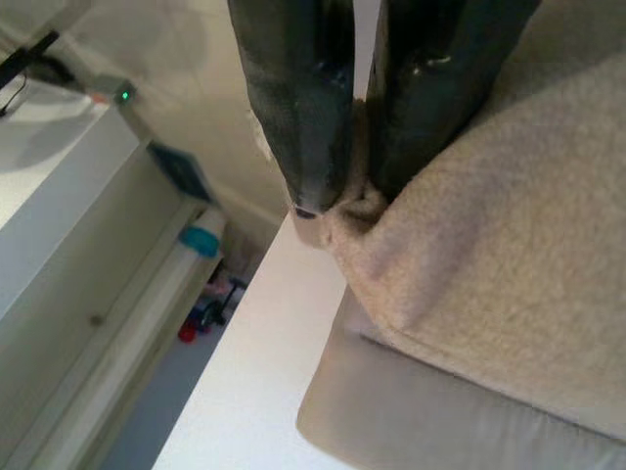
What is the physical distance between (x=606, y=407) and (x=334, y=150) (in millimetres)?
76

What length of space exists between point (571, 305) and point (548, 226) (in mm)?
16

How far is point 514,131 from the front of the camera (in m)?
0.061

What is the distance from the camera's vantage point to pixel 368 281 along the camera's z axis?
0.080 metres

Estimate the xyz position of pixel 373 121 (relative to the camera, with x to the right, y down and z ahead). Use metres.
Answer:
(0.011, -0.022, 0.072)

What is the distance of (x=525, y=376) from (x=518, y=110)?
5.1cm

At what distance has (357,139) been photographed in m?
0.076

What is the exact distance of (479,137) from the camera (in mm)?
63

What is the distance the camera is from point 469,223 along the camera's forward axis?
6.6cm

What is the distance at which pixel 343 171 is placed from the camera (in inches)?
2.92

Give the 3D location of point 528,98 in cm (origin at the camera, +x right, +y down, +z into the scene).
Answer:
(3.3, -2.2, 6.1)

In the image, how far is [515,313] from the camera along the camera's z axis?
73 millimetres

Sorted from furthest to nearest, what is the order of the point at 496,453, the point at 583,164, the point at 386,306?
the point at 496,453 → the point at 386,306 → the point at 583,164

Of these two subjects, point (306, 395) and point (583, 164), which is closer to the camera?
point (583, 164)

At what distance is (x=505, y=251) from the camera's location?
67 millimetres

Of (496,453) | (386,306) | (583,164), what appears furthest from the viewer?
(496,453)

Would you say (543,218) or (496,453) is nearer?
(543,218)

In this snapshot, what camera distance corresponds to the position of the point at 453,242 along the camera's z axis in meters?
0.068

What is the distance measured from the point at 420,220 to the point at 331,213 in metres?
0.022

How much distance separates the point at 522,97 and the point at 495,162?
10 millimetres

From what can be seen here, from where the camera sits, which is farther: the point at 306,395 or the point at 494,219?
the point at 306,395

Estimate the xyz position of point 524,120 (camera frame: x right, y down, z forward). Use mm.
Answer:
(32, -19, 61)

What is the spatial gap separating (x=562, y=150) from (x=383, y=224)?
1.21 inches
